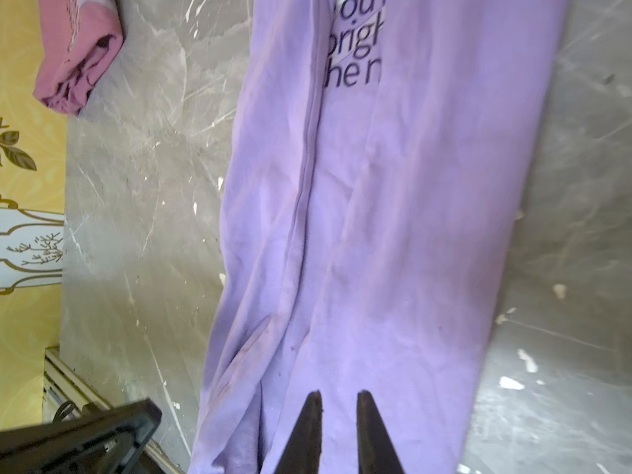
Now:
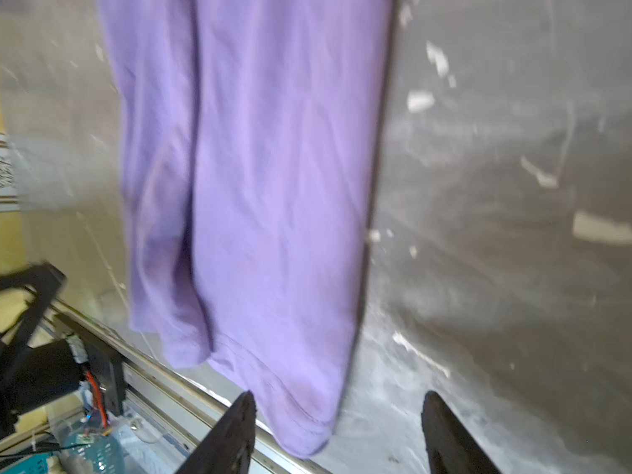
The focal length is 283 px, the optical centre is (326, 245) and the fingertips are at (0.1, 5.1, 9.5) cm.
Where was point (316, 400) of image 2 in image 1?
out of view
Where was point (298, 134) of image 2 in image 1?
[403, 373]
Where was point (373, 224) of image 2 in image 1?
[463, 460]
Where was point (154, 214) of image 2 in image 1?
[235, 390]
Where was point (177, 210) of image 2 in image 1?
[254, 386]
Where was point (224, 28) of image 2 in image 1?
[338, 262]
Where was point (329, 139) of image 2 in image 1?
[433, 388]
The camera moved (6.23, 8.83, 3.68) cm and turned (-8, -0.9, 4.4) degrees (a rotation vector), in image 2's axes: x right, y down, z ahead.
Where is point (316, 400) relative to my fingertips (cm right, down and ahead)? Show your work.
Same point in image 1: out of view, so can't triangulate
Depth by eye ≈ 15.4 cm
Right of the camera ≈ -0.6 cm
Down from the camera ≈ 7.8 cm
Offset = (right, down, depth) - fingertips = (-0.6, 7.8, 15.4) - (0.1, 5.1, 9.5) = (-0.7, 2.7, 5.9) cm
Between the fingers? no
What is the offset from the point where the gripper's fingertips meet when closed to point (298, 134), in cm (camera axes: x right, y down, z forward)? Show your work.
Same point in image 1: (403, 373)
Lens distortion: small, but non-square pixels can throw off triangulation
Depth by eye ≈ 13.1 cm
Right of the camera ≈ -1.3 cm
Down from the camera ≈ -4.8 cm
Offset = (right, down, depth) - fingertips = (-1.3, -4.8, 13.1) - (0.1, 5.1, 9.5) = (-1.4, -9.9, 3.6) cm
Between the fingers? no
